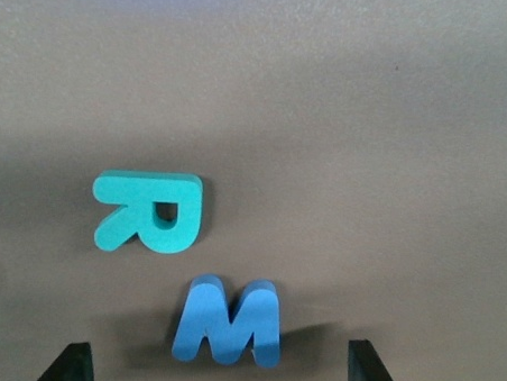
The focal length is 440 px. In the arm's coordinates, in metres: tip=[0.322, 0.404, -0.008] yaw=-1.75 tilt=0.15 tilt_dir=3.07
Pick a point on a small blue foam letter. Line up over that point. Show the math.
Small blue foam letter: at (256, 317)
Spot straight below the gripper: (221, 347)
Gap right in the image ≈ 0.013 m
Gap up in the image ≈ 0.019 m
Image right, in the arm's axes = (cos(yaw), sin(yaw)) = (cos(-1.75), sin(-1.75)) = (-0.178, -0.984)
Image up, in the arm's axes = (-sin(yaw), cos(yaw)) = (0.984, -0.178)
Move = gap right × image right + gap up × image up = 0.013 × (-0.178, -0.984) + 0.019 × (0.984, -0.178) = (0.016, -0.016) m
New position = tip + move = (0.322, 0.404) + (0.016, -0.016) = (0.338, 0.388) m
Length of the move = √(0.016² + (-0.016)²) = 0.023 m
Lined up to begin with (within 0.02 m)? 0.023 ≥ 0.02, so no
